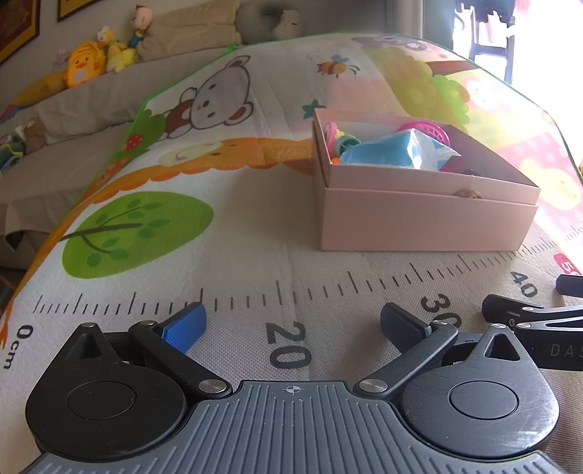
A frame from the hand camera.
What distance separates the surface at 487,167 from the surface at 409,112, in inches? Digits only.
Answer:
9.4
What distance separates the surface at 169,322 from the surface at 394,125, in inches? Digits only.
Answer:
13.6
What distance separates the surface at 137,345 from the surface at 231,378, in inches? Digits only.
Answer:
2.4
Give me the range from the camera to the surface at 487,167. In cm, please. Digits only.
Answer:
23.1
